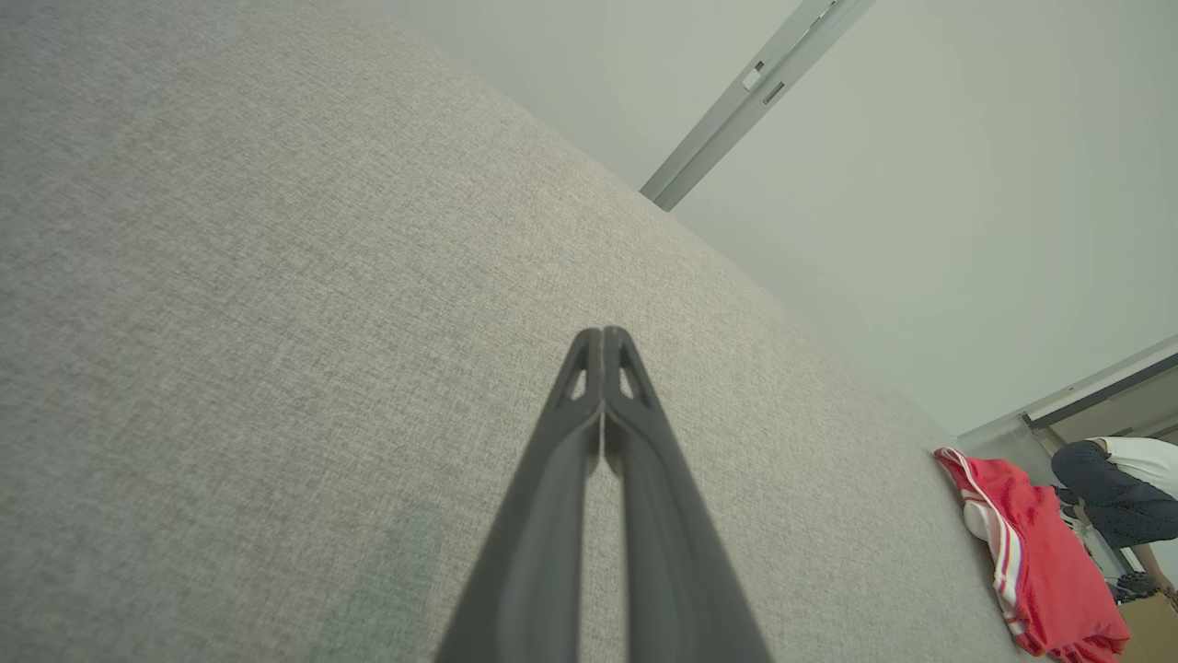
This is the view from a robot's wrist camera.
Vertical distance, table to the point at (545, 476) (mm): 101
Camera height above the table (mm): 158
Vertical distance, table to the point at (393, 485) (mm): 0
